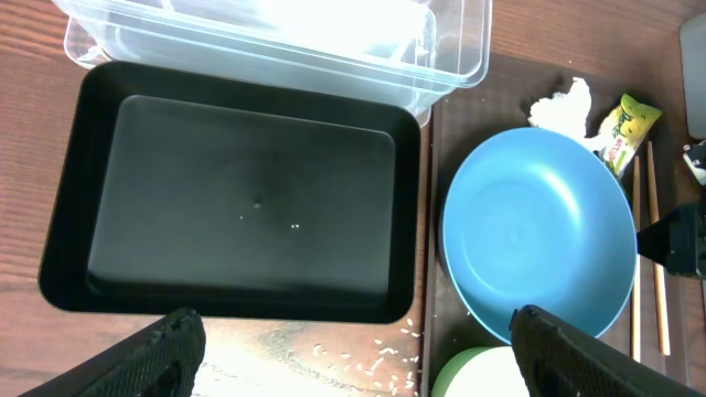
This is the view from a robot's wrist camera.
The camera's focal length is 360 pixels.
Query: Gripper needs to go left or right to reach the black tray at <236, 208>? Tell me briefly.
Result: It's left for the black tray at <236, 208>.
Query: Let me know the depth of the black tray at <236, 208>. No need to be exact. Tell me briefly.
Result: Maybe 31 centimeters.
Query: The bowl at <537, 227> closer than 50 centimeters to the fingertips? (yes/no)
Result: Yes.
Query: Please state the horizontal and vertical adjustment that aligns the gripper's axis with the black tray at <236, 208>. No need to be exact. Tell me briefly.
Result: Move 10 centimeters left and 7 centimeters down.
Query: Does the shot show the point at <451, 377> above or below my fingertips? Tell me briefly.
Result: The point at <451, 377> appears below the fingertips in the shot.
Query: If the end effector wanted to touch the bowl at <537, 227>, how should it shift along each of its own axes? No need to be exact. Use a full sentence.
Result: Move the gripper 19 centimeters right, 12 centimeters down and 25 centimeters forward.
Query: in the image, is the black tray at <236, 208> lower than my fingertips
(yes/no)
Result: No.
